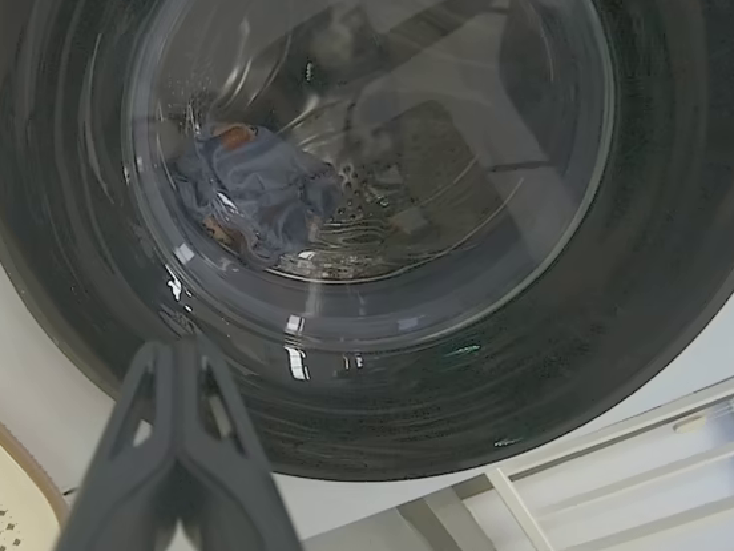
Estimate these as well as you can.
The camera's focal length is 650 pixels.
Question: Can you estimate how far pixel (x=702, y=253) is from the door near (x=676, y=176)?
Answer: 0.048 m

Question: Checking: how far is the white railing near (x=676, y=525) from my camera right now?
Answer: 1.372 m

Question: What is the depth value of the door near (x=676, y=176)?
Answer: 0.399 m

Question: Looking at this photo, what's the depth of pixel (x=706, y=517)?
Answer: 1.377 m

